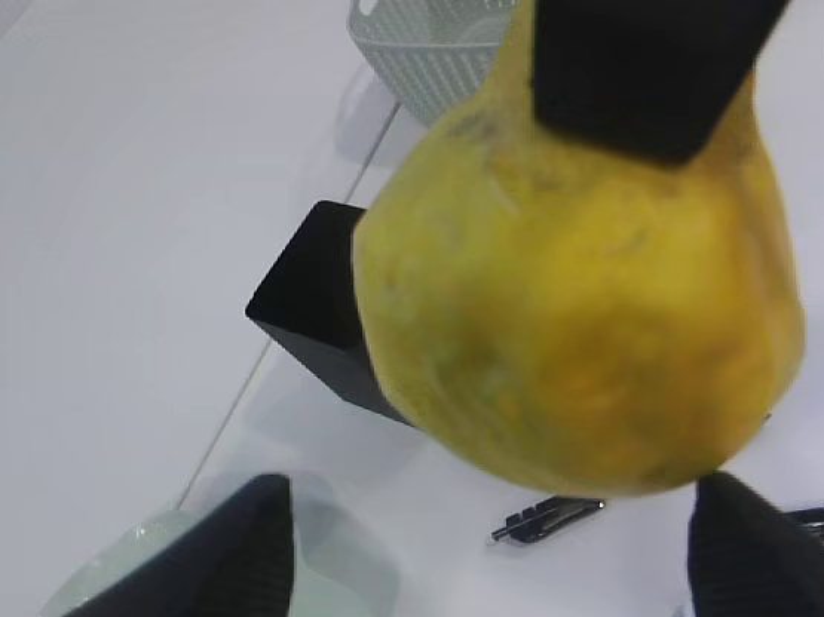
Prompt: left/right distance from the fingertips to the pear at (x=581, y=298)
[cm]
Response: 1.0 cm right

Prompt: What's the distance to the pear at (x=581, y=298) from the camera position?
Options: 12.5 cm | 8.2 cm | 5.4 cm
Response: 8.2 cm

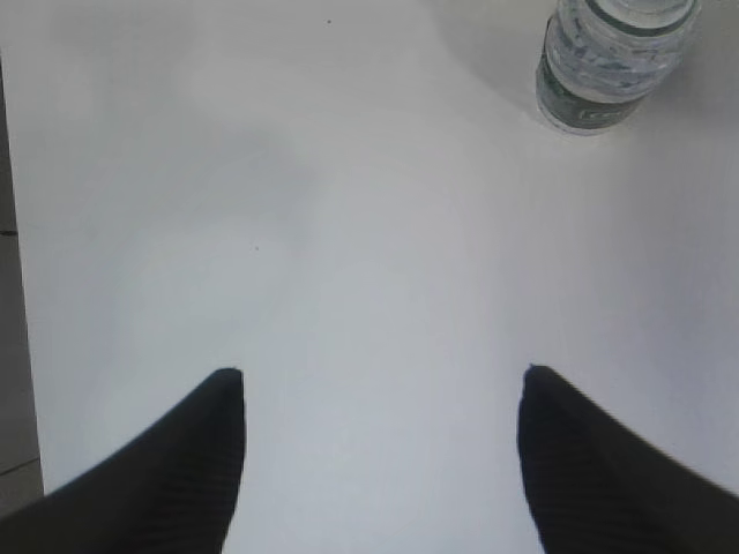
Prompt: left/right distance from the fingertips to the bottle at (x=607, y=65)
Options: 9.6 cm right | 9.6 cm left
Response: 9.6 cm right

Prompt: What's the distance to the bottle at (x=607, y=65) from the camera position?
Options: 90.9 cm | 23.8 cm | 46.5 cm
Response: 23.8 cm

